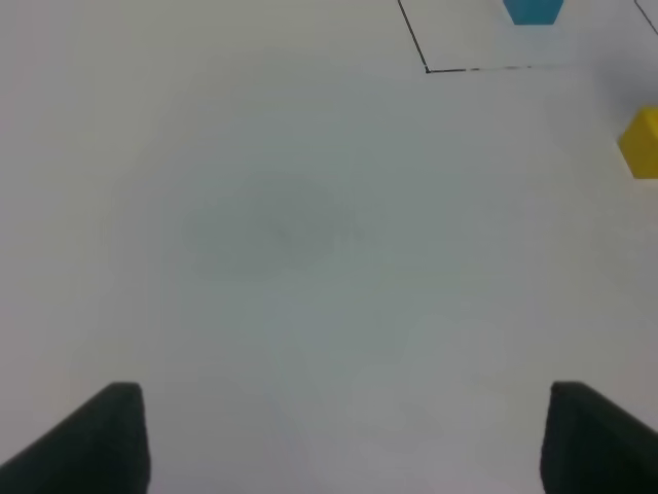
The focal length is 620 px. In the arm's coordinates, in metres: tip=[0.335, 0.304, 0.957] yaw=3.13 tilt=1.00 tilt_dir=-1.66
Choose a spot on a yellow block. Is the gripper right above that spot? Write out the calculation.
Yellow block: at (638, 143)
Going straight down, the gripper lands: below the image
Error right in the image ≈ 0.252 m
Error up in the image ≈ 0.281 m
Image right, in the arm's axes = (cos(yaw), sin(yaw)) = (cos(3.13), sin(3.13)) = (-1.000, 0.012)
Image up, in the arm's axes = (-sin(yaw), cos(yaw)) = (-0.012, -1.000)
Move = error right × image right + error up × image up = 0.252 × (-1.000, 0.012) + 0.281 × (-0.012, -1.000) = (-0.255, -0.278) m
Target = tip + move = (0.335, 0.304) + (-0.255, -0.278) = (0.080, 0.026) m
Length of the move = √((-0.255)² + (-0.278)²) = 0.377 m
Lined up (within 0.02 m)? 0.377 ≥ 0.02, so no
